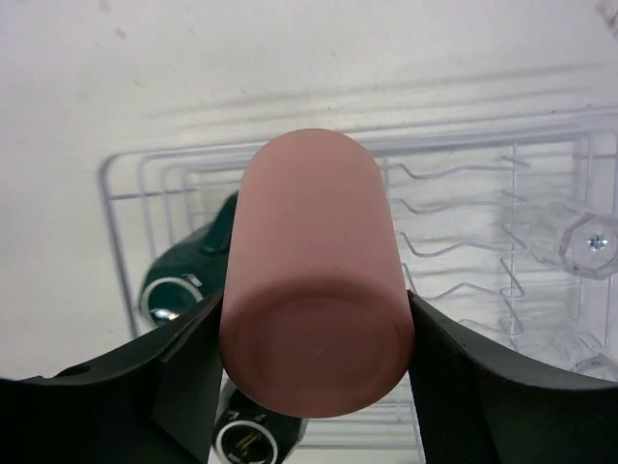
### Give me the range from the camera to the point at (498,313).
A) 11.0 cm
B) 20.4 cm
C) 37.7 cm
C

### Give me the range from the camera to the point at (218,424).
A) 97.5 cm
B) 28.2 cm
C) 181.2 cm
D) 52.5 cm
B

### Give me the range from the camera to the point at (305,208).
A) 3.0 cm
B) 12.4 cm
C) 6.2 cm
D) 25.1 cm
B

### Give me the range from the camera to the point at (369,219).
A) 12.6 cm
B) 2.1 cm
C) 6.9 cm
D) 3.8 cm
A

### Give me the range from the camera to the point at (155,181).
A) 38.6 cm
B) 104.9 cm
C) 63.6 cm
A

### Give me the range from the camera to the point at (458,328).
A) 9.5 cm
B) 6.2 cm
A

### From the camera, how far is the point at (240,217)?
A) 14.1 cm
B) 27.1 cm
A

